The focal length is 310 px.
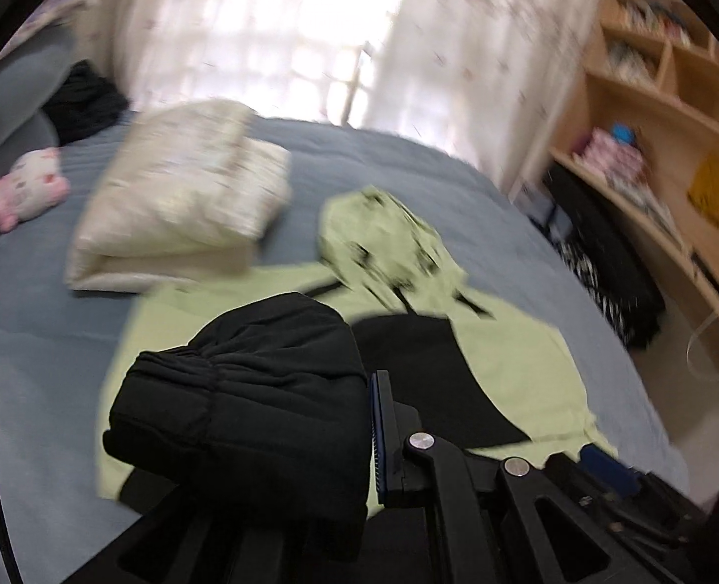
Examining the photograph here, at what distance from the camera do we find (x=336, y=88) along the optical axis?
1.007 meters

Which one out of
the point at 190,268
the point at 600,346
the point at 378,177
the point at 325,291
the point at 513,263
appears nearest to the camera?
the point at 190,268

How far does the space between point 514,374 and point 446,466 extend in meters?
0.369

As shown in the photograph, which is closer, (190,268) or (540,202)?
(190,268)

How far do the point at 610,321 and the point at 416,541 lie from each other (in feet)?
3.097

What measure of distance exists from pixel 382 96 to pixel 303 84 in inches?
12.35

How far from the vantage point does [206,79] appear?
85.5 centimetres

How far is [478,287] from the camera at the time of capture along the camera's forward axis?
0.500 metres

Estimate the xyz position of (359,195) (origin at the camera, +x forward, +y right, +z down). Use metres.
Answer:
(0.586, 0.000, -0.191)

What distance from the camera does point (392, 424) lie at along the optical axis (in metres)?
0.084

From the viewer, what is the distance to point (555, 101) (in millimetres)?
960

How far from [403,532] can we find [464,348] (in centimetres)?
24.7

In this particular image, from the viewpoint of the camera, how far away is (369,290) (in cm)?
40.8

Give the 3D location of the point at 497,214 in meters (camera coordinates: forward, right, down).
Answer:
(0.782, 0.388, -0.220)

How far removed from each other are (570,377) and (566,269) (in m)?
0.423

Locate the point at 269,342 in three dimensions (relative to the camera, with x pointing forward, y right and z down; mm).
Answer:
(106, -32, 18)

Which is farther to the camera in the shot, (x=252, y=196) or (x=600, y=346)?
(x=600, y=346)

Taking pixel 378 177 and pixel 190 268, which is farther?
pixel 378 177

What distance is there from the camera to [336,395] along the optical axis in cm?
9.0

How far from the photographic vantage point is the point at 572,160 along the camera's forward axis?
0.929 m

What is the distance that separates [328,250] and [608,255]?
3.205 feet

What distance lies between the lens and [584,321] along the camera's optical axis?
0.525 meters

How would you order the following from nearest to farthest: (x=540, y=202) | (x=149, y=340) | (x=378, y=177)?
(x=149, y=340), (x=378, y=177), (x=540, y=202)
